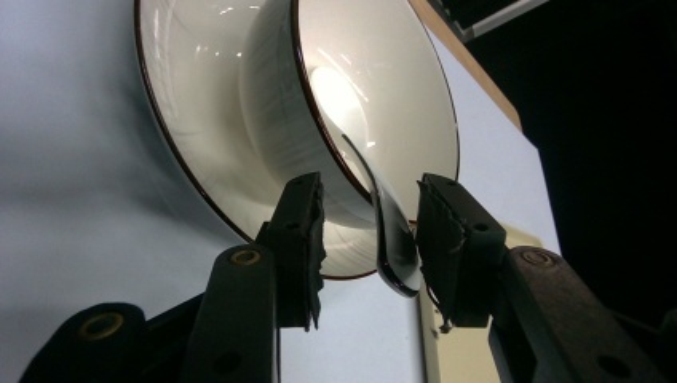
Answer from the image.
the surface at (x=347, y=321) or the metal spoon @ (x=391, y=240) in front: The metal spoon @ (x=391, y=240).
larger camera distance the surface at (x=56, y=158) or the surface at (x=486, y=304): The surface at (x=56, y=158).
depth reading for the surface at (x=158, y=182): 131mm.
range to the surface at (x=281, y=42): 104mm.
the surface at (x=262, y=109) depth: 115mm.
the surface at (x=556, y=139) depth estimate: 1155mm.
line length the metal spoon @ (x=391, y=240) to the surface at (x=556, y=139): 1305mm.
